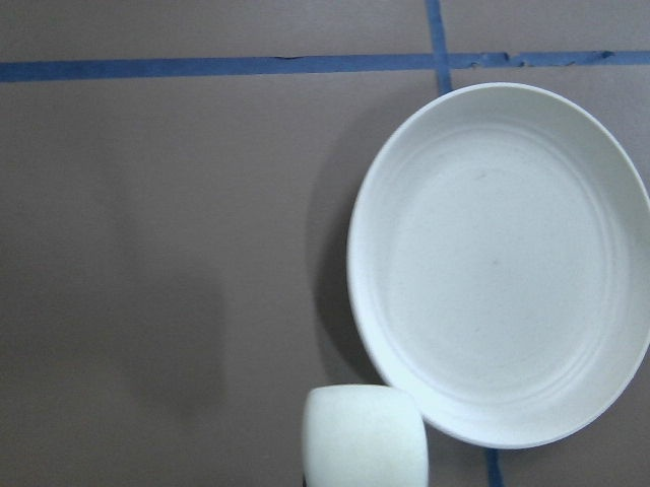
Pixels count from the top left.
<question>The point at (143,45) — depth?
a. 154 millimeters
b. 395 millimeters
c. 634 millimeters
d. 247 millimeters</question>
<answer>d</answer>
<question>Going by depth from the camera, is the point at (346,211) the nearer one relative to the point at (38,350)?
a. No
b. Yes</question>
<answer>a</answer>
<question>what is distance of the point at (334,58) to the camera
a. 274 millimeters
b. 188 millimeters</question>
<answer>a</answer>
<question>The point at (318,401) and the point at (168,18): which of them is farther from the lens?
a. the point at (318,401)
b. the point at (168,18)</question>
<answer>b</answer>
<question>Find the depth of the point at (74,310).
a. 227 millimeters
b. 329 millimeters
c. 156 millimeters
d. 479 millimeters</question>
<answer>a</answer>
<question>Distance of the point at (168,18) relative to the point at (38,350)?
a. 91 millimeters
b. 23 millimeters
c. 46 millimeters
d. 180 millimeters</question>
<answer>d</answer>
